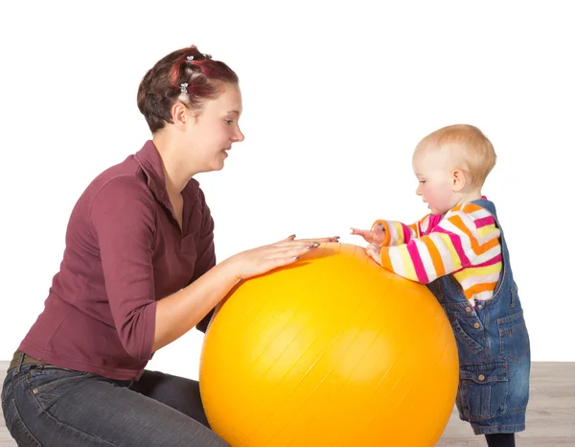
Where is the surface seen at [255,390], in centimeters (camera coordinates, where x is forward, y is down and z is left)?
(213, 45, 9)

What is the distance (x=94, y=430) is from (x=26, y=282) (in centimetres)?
328

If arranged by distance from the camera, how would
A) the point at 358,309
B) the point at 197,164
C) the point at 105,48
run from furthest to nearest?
1. the point at 105,48
2. the point at 197,164
3. the point at 358,309

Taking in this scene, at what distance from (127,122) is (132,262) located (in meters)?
3.13

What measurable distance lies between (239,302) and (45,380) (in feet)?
1.99

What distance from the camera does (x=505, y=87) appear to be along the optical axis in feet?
17.5

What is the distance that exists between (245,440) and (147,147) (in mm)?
954

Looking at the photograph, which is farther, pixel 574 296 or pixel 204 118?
pixel 574 296

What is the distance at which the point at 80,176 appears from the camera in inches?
204

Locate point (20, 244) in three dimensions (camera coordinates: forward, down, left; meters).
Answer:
(5.23, 0.14, 1.76)

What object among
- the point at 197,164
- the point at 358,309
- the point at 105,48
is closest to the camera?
the point at 358,309

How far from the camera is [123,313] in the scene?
218 centimetres

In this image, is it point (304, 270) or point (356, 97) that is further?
point (356, 97)

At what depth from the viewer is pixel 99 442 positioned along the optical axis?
220 cm

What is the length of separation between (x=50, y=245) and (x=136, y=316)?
327 centimetres

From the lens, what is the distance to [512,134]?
210 inches

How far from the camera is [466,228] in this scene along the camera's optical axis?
8.07 ft

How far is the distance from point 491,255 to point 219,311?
0.88 metres

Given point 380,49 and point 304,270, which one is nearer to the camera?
point 304,270

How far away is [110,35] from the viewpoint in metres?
5.15

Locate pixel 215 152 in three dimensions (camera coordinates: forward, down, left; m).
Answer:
(2.52, -0.22, 0.23)

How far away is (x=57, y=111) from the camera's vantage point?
518 cm

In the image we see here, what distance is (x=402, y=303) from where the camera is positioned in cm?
221
